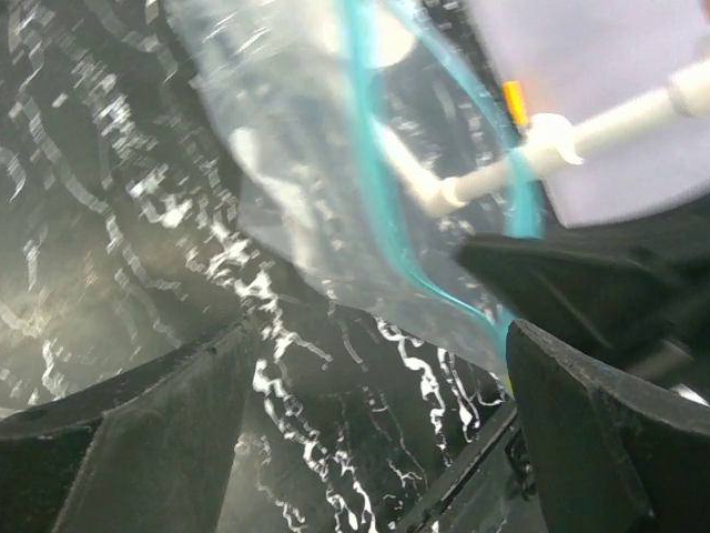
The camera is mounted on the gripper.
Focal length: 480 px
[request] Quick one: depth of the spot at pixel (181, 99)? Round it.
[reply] 39 cm
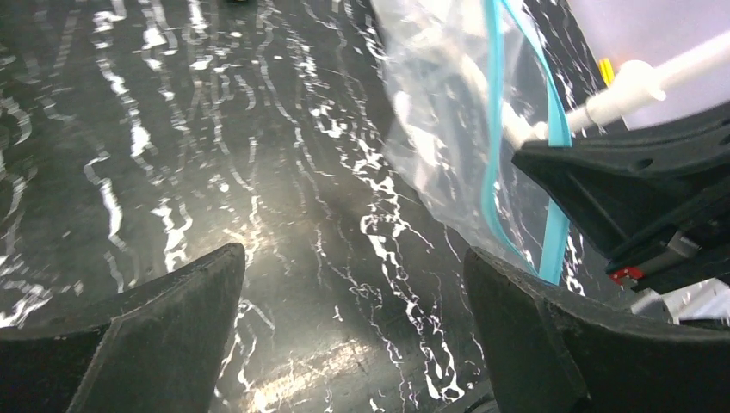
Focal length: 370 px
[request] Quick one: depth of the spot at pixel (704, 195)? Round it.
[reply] 15 cm
